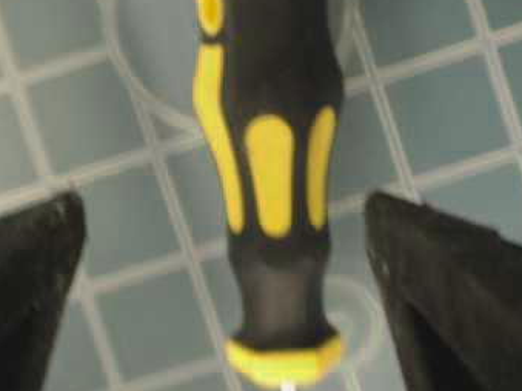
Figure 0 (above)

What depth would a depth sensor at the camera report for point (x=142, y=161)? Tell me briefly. Point (x=142, y=161) lies at roughly 23.1 cm from the camera.
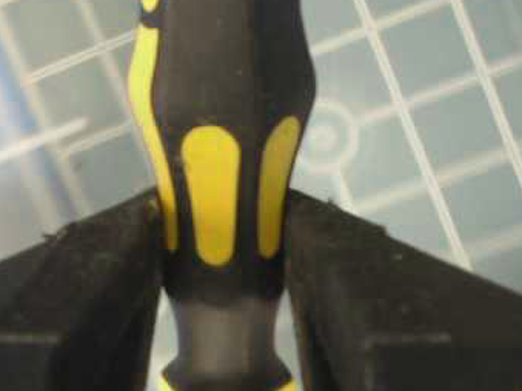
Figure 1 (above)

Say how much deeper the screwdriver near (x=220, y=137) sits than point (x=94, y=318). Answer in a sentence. The depth gap between point (x=94, y=318) and the farther screwdriver near (x=220, y=137) is 2.7 cm.
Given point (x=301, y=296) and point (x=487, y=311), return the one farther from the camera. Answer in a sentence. Given point (x=301, y=296) and point (x=487, y=311), the farther one from the lens is point (x=301, y=296).
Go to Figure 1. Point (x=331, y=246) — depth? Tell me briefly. The depth of point (x=331, y=246) is 11.7 cm.
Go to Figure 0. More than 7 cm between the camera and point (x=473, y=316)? yes
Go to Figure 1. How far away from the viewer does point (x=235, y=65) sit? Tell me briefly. The range from the camera to point (x=235, y=65) is 12.4 cm.
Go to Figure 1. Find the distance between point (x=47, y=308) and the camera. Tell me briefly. The z-distance from the camera to point (x=47, y=308) is 9.7 cm.
